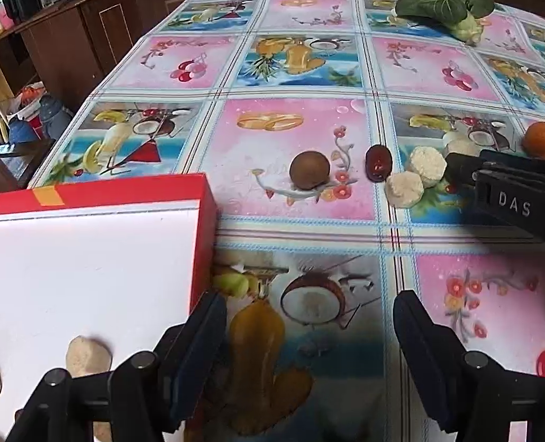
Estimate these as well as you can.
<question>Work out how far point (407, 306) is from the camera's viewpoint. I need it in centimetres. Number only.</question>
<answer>9.8</answer>
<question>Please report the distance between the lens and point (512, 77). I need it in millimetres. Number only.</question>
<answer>282</answer>
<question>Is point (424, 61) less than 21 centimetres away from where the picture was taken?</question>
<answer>No.</answer>
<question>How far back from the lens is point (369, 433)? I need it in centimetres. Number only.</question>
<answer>12.3</answer>
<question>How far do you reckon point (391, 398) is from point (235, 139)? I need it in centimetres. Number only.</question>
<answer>20.6</answer>
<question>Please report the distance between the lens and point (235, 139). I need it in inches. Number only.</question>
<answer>9.7</answer>
